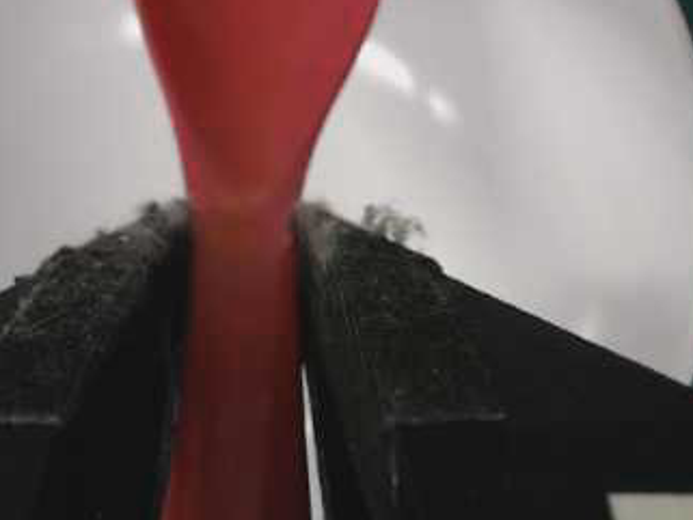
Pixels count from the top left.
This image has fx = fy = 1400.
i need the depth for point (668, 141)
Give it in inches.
8.5 inches

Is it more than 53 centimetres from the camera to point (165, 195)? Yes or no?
no

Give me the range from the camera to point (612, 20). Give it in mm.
220 millimetres

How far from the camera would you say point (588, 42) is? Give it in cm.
22.8 centimetres

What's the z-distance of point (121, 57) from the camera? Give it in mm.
260 millimetres

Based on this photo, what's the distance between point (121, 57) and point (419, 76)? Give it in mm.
56 millimetres

